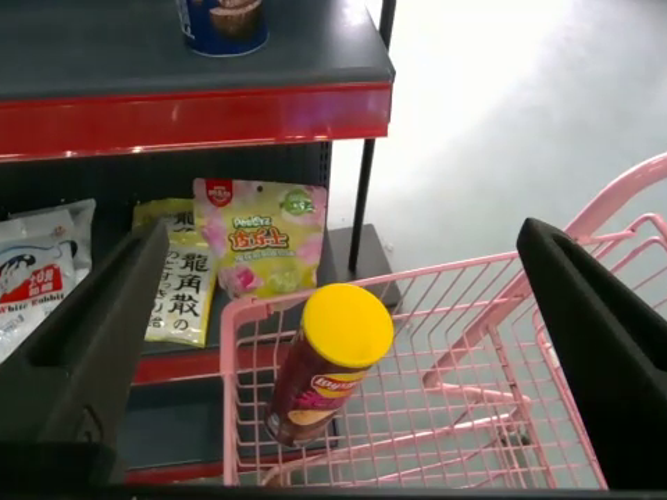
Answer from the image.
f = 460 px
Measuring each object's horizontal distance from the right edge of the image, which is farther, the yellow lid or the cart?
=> The yellow lid.
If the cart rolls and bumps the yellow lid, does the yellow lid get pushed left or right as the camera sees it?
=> Left.
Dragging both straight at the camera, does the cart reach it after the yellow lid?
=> Yes.
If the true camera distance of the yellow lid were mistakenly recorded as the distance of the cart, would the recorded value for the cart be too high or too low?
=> Too low.
